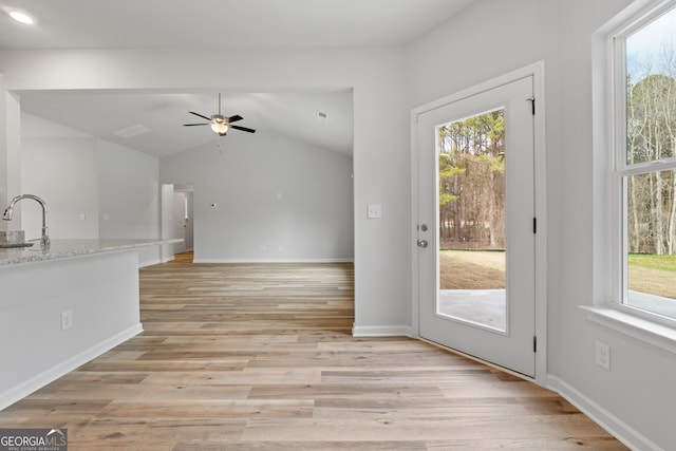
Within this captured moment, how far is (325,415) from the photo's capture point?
1.78 metres

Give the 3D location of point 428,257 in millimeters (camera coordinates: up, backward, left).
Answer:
(-273, -2799, -779)

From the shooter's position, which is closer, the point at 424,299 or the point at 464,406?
the point at 464,406

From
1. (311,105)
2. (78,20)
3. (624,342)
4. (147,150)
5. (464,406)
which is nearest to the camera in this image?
(624,342)

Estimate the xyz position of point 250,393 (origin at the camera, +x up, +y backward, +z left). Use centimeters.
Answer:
(-104, -202, 54)

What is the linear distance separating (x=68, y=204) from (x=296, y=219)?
15.5 ft

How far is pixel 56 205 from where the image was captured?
635 centimetres

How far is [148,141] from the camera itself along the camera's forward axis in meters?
7.31

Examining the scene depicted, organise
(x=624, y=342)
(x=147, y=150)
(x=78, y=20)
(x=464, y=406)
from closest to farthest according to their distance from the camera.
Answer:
(x=624, y=342) < (x=464, y=406) < (x=78, y=20) < (x=147, y=150)

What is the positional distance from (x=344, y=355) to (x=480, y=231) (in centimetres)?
142

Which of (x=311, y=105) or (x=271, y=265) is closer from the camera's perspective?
(x=311, y=105)

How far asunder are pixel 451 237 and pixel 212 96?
516cm

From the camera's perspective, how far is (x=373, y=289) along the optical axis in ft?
9.98

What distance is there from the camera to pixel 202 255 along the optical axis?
8.43 metres

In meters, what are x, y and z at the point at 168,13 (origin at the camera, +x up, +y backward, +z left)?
(1.66, -2.54, 1.32)

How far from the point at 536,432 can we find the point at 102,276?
3.20m

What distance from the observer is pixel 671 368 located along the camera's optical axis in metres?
1.36

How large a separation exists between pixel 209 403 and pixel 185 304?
2640 mm

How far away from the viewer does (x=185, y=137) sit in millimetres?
7723

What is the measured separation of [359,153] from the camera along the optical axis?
9.89 ft

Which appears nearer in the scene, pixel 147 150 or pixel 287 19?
pixel 287 19

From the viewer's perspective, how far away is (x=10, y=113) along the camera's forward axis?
3016 mm

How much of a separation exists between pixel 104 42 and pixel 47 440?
121 inches
